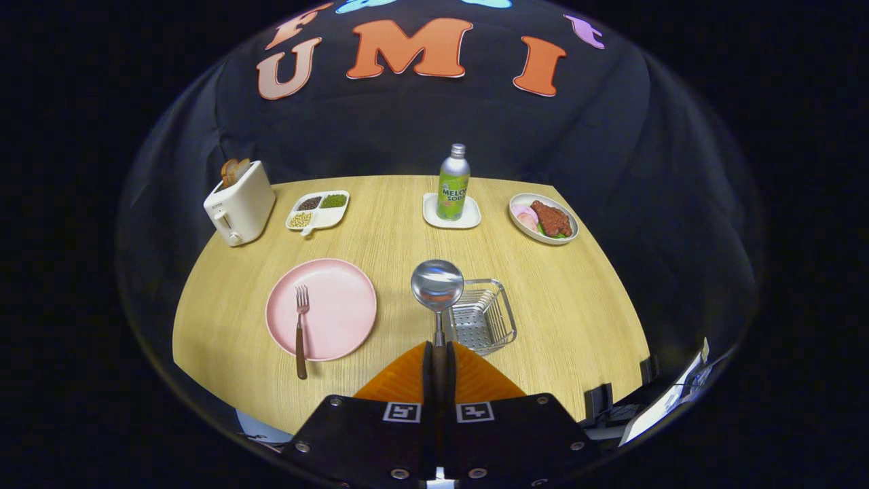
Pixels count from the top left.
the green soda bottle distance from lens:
38.8 centimeters
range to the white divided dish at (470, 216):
50.5 centimeters
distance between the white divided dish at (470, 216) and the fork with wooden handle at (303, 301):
40.3 centimeters
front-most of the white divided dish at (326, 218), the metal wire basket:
the metal wire basket
